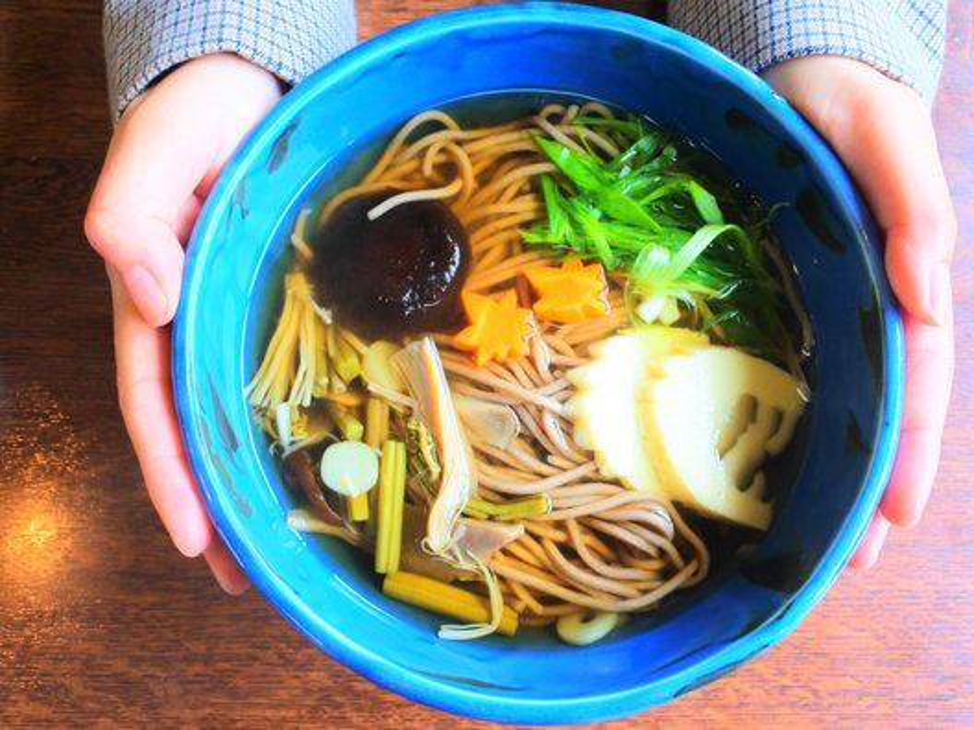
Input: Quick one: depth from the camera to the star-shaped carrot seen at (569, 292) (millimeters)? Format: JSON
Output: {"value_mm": 447}
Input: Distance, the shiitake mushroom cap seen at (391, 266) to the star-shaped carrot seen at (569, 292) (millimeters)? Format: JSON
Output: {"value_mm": 53}
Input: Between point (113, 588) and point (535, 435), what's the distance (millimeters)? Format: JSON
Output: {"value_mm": 134}
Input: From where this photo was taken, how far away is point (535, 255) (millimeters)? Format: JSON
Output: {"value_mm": 453}
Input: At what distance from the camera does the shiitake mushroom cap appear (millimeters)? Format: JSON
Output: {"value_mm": 440}
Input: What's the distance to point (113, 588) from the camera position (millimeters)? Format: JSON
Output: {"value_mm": 448}
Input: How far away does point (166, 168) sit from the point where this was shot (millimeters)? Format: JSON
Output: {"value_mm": 408}
